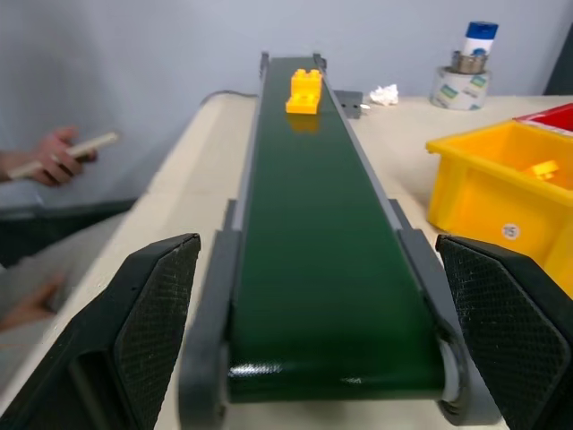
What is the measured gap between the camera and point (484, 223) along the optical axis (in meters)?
0.270

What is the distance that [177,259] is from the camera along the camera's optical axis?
87 mm

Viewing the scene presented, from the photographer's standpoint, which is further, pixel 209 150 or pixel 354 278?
pixel 209 150

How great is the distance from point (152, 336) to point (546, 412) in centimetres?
7.3

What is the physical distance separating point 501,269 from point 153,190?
362 millimetres

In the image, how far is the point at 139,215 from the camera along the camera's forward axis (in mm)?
341

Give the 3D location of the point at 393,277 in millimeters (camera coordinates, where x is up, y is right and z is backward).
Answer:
(-27, 47, -156)

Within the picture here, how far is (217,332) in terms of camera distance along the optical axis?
0.417 ft

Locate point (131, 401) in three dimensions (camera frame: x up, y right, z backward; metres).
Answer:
(-0.032, -0.027, -0.061)

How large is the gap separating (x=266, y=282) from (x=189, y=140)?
392 mm

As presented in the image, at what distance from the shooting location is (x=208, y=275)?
6.00 inches

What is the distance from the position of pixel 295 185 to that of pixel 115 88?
0.807 meters

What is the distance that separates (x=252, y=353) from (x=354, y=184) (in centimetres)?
13.9

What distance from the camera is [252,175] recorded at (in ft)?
0.794

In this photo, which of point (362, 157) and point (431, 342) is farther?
point (362, 157)

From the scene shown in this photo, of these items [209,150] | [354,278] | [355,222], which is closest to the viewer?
[354,278]

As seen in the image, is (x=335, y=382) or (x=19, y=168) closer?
(x=335, y=382)

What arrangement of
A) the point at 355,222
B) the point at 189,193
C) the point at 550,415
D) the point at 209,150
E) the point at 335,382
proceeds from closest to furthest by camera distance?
the point at 550,415 < the point at 335,382 < the point at 355,222 < the point at 189,193 < the point at 209,150

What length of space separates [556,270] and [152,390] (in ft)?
0.833

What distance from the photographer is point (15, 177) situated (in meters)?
0.577

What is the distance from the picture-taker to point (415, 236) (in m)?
0.182

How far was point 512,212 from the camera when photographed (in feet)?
0.808

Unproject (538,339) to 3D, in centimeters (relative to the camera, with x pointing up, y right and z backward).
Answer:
(-2.2, 4.5, -6.3)
